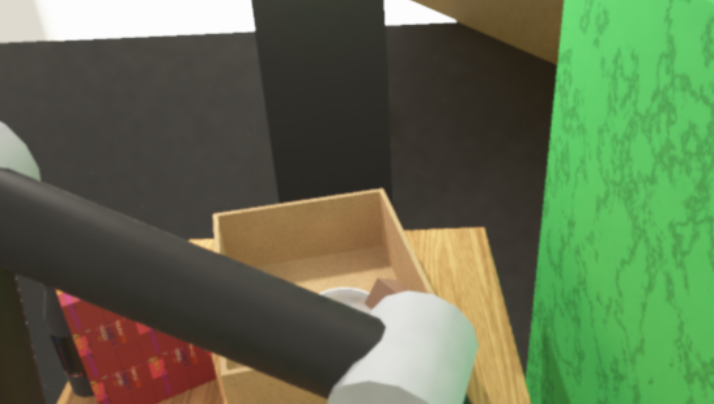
Where along the depth axis is pixel x=288, y=356, counting from the camera, in m? Round it. Tell me briefly.

Pixel x=288, y=356 appears at a camera distance of 0.5 m.

So is pixel x=338, y=186 further from the camera than 1.9 m, would you say?

yes

Pixel x=338, y=186 and pixel x=287, y=177: distance, in m? Round it. Tell me briefly.

The straight-line distance between pixel x=338, y=186 and pixel x=287, y=177 is 0.2 m.

Next, the distance between pixel x=288, y=239 and pixel x=288, y=356. Use m. Round it. Tell me briefly.

Going straight from pixel x=288, y=239 to pixel x=288, y=356 covers 0.8 m.

I'd like to know the distance between pixel x=391, y=229 and pixel x=289, y=250. Use m. Round it. Tell me briefly.

The distance from pixel x=391, y=229 to pixel x=289, y=250 is 0.2 m.

distance from camera to pixel x=391, y=229, in m? Round it. Tell me briefly.

From the viewpoint of this photo, pixel x=391, y=229 is 1.2 m away.

Which one is farther, camera-wise: pixel x=289, y=250 or pixel x=55, y=336? Tell me briefly.

Between pixel x=289, y=250 and pixel x=55, y=336, the more distant from the lens is pixel x=289, y=250.

